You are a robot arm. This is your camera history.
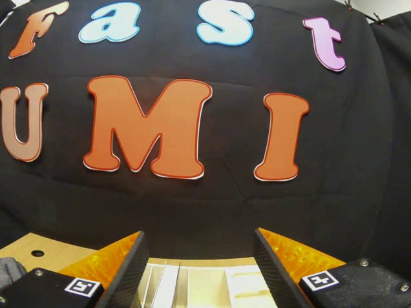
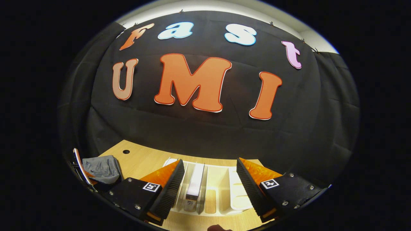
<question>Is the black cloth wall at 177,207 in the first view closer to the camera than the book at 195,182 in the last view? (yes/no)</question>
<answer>No.</answer>
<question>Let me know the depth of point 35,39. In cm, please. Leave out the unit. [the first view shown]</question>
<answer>45.9</answer>
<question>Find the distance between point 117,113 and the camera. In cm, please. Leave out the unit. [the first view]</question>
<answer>54.6</answer>
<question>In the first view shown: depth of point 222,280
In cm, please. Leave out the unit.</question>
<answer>38.8</answer>
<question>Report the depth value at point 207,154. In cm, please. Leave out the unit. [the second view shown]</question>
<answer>65.3</answer>
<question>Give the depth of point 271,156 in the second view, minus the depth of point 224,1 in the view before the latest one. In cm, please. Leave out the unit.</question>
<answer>12.6</answer>
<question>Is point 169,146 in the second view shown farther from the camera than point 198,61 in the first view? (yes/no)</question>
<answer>Yes.</answer>
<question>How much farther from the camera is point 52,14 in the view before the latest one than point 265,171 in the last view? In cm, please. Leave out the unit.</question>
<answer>35.5</answer>
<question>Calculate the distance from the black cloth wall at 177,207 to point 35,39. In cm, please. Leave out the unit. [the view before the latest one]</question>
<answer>88.2</answer>
